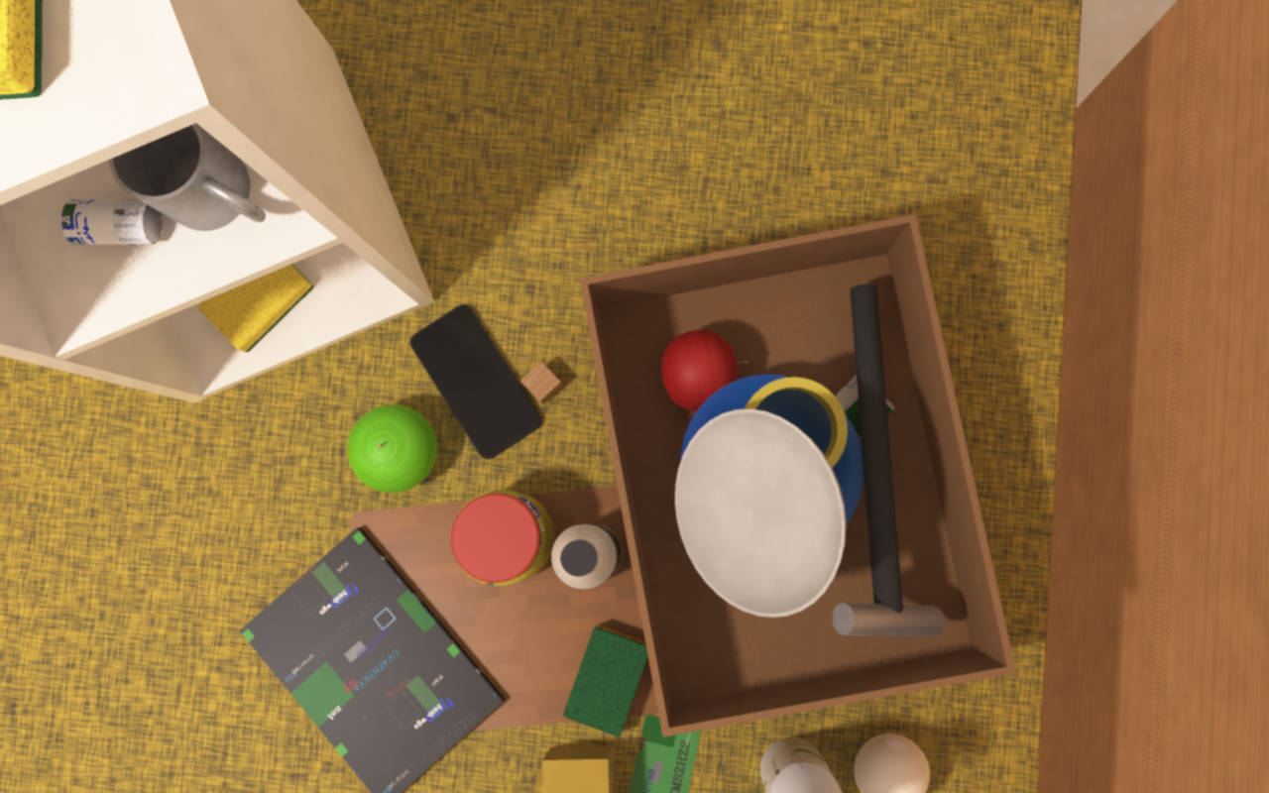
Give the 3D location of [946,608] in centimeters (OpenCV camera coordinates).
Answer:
(29.4, 19.9, 107.1)

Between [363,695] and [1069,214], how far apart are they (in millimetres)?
824

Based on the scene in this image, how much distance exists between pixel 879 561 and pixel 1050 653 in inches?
23.74

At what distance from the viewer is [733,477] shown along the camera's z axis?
999 millimetres

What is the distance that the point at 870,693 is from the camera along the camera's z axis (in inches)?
37.46

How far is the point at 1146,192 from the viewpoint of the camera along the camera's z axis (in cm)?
128.3

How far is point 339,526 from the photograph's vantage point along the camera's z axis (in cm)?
110.8

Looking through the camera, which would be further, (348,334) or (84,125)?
(348,334)

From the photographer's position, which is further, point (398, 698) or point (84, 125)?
point (398, 698)

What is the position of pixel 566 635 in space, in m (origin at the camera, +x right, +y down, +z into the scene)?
(-0.065, 0.229, 1.086)

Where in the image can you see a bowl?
(760, 512)

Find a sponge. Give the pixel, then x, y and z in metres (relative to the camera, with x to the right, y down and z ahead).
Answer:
(256, 306), at (-0.365, -0.087, 1.097)

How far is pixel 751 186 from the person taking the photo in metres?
1.13

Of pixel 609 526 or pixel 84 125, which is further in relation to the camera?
pixel 609 526

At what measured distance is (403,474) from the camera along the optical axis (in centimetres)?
104.5

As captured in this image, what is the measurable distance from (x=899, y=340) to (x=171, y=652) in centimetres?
76.9

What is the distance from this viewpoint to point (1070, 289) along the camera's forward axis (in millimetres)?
1522

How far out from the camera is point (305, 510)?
111.2 cm

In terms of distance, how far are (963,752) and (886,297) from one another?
43.5 centimetres
